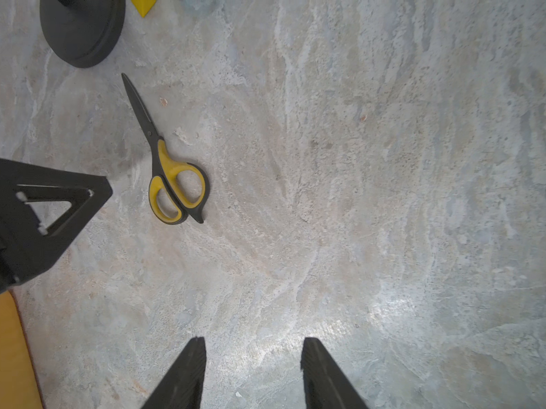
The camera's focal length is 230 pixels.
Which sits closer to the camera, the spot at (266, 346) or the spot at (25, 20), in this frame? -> The spot at (266, 346)
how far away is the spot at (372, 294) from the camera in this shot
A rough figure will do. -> 21 cm
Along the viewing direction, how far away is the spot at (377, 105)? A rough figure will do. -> 20 cm
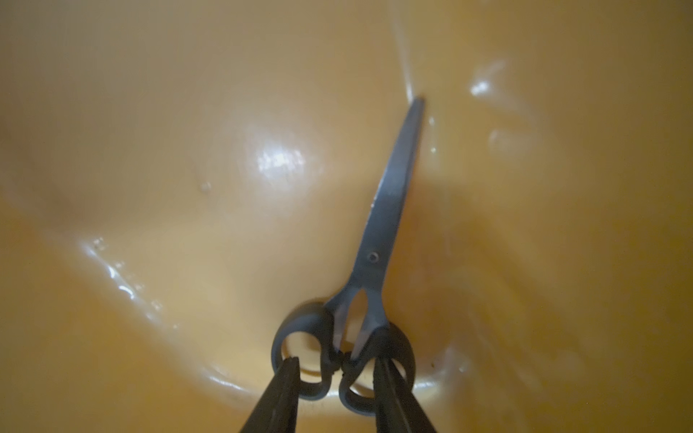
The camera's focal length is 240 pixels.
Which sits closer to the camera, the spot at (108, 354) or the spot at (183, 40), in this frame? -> The spot at (183, 40)
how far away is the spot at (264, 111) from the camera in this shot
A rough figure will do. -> 7 cm
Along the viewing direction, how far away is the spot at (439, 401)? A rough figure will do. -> 10 cm
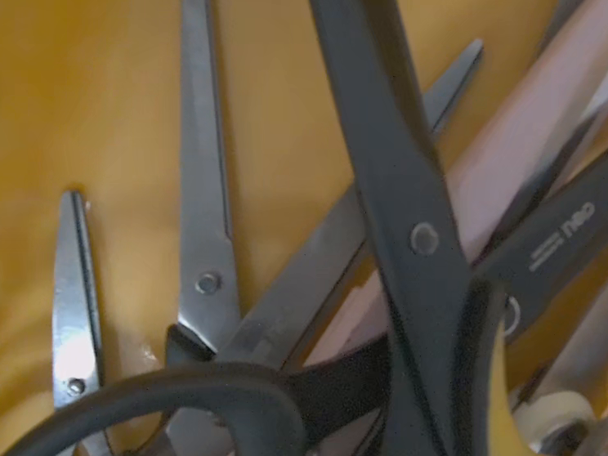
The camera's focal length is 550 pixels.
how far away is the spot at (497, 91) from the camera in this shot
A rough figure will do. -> 10 cm
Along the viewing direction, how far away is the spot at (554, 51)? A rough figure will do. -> 9 cm
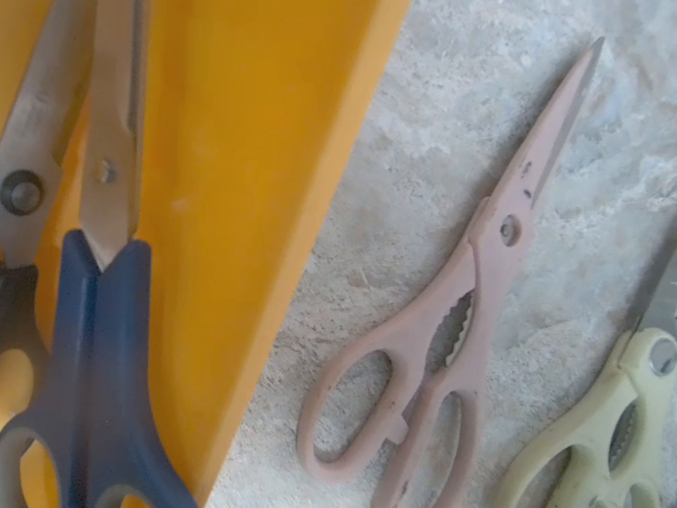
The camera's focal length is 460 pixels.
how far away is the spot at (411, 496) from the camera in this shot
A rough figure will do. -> 20 cm
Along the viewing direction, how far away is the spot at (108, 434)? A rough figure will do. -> 8 cm
